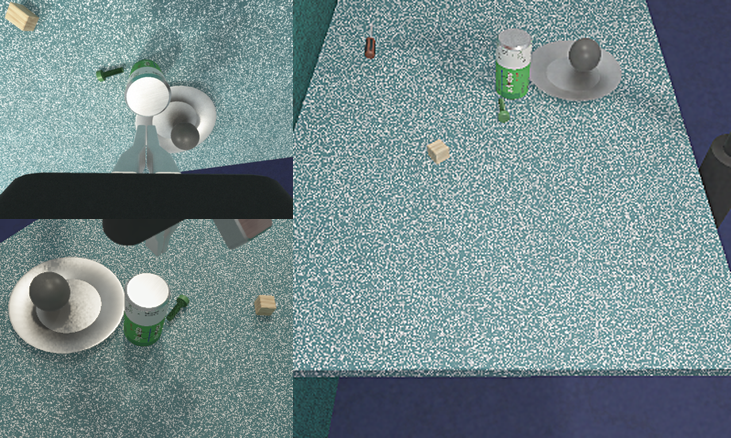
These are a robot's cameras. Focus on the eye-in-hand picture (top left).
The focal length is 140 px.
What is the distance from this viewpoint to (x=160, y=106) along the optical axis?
0.647 ft

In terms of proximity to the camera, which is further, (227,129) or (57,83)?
(227,129)

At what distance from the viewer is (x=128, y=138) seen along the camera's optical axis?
1.250 feet

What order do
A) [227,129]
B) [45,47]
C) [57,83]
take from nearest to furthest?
[45,47] → [57,83] → [227,129]

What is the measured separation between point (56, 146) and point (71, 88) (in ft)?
0.624

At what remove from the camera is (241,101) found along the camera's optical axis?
33.5 cm

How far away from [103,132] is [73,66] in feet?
0.570

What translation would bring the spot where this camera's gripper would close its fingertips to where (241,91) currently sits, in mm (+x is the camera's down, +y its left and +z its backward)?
(-66, -220, -202)

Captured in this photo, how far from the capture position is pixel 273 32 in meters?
0.265

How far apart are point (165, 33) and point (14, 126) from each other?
42.4 cm

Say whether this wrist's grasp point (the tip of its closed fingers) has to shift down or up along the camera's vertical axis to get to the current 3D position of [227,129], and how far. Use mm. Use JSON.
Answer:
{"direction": "down", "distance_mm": 31}

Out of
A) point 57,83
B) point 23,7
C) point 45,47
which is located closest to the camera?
point 23,7

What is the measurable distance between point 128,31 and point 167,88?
15.1 cm

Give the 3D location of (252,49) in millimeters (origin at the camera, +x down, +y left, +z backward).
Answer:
(-121, -214, -279)

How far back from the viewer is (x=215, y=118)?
336 mm

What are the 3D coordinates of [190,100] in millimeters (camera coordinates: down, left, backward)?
(-21, -102, -320)

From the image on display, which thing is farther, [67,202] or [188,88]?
[188,88]

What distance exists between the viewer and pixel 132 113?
34.2 centimetres

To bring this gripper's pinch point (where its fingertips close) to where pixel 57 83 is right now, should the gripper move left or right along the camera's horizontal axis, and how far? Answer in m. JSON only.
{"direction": "left", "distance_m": 0.195}

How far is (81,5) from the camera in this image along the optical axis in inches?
9.32

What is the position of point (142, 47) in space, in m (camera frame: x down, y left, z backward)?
(-0.122, 0.008, -0.271)

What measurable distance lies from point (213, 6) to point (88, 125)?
1.201ft

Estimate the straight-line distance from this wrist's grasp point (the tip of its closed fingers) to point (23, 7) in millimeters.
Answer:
300

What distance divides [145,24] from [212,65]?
15.9 centimetres

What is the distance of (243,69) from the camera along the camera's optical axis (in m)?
0.297

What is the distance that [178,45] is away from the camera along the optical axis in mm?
271
